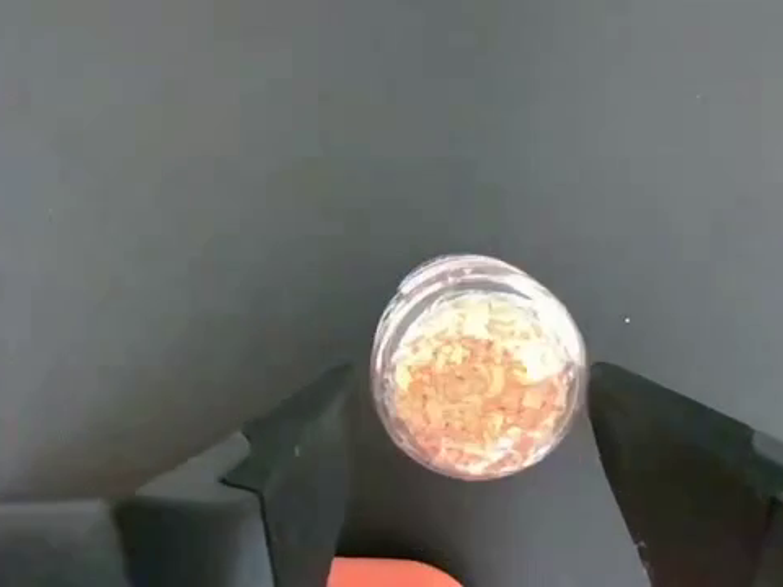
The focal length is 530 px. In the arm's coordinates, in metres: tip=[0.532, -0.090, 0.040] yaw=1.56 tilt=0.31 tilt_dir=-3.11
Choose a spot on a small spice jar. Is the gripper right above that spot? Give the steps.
Small spice jar: pixel (475, 367)
Spot straight below the gripper: (475, 385)
Offset right in the image ≈ -0.001 m
Offset up in the image ≈ 0.007 m
Image right, in the arm's axes = (cos(yaw), sin(yaw)) = (cos(1.56), sin(1.56)) = (0.011, 1.000)
Image up, in the arm's axes = (-sin(yaw), cos(yaw)) = (-1.000, 0.011)
Move = offset right * image right + offset up * image up = -0.001 * (0.011, 1.000) + 0.007 * (-1.000, 0.011) = (-0.007, -0.001) m
New position = tip + move = (0.532, -0.090) + (-0.007, -0.001) = (0.525, -0.091) m
Length of the move = sqrt((-0.007)^2 + (-0.001)^2) = 0.007 m
Lined up (within 0.02 m)? 0.007 < 0.02, so yes
